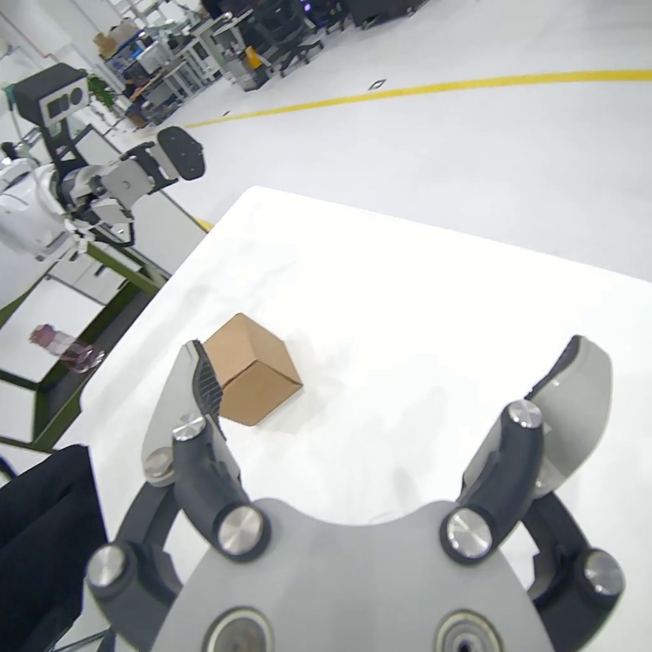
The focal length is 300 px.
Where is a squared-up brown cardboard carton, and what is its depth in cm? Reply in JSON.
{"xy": [254, 371], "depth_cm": 30.7}
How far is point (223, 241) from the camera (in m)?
0.62
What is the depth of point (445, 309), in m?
0.33
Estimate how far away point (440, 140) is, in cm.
145.3
